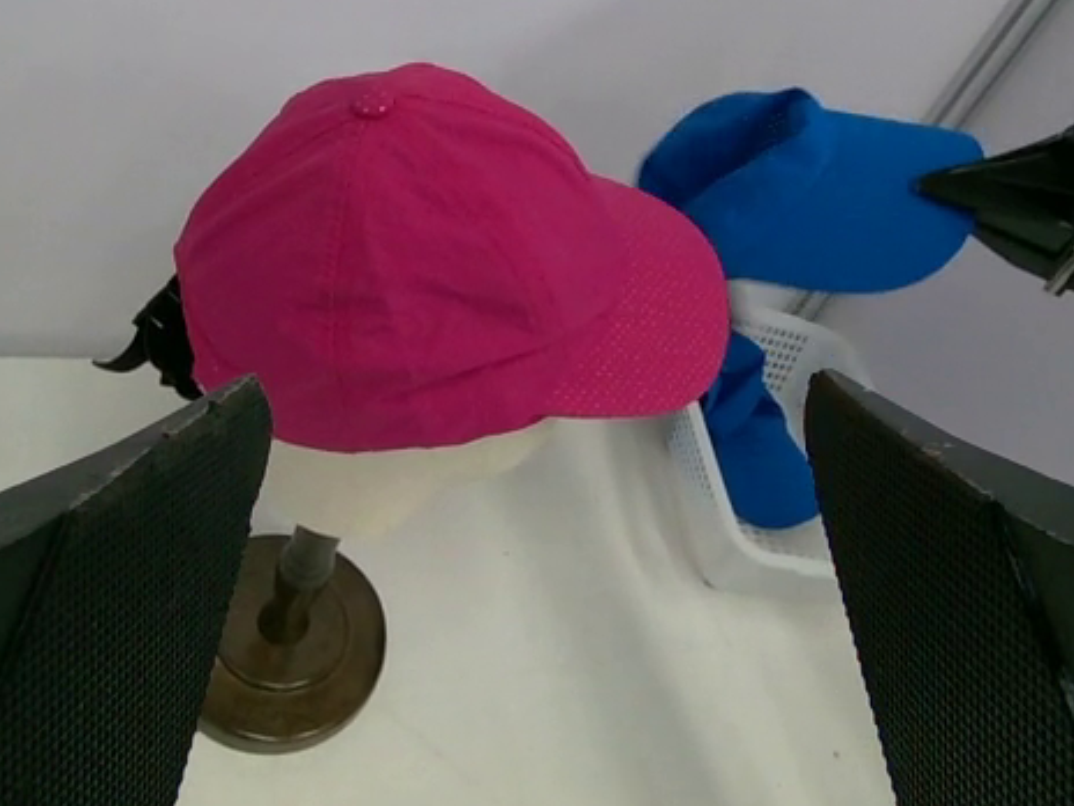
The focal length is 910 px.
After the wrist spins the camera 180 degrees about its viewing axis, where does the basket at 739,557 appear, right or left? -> left
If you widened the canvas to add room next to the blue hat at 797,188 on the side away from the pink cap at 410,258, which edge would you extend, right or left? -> right
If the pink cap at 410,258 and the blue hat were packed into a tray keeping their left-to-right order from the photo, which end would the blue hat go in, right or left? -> right
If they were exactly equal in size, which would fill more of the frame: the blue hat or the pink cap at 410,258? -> the pink cap
